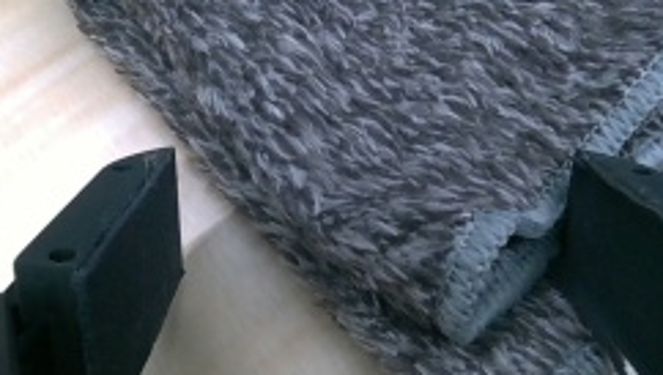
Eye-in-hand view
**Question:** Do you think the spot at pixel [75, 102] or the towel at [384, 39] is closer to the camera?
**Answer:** The towel at [384, 39] is closer.

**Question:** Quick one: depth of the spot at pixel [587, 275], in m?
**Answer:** 0.084 meters.

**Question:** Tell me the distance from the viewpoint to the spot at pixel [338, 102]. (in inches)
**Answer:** That's 3.7 inches.

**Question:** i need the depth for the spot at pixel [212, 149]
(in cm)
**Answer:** 9.9 centimeters, roughly.

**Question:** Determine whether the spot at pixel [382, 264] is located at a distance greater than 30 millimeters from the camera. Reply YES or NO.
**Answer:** YES.

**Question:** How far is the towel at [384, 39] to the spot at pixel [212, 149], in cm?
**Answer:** roughly 3.5 centimeters

